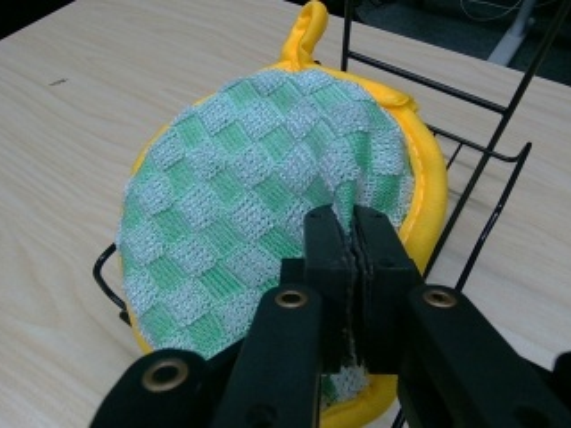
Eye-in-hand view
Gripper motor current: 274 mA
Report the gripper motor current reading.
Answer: 274 mA
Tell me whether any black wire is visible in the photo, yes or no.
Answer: Yes, there is.
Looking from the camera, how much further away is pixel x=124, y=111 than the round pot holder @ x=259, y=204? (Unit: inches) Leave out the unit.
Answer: 8.3
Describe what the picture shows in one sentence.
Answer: A black gripper is pinching a round green and grey checked fabric pad with yellow trim, which rests against a black wire rack on a light wood-grain table.
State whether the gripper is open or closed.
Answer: Closed, pinching fabric.
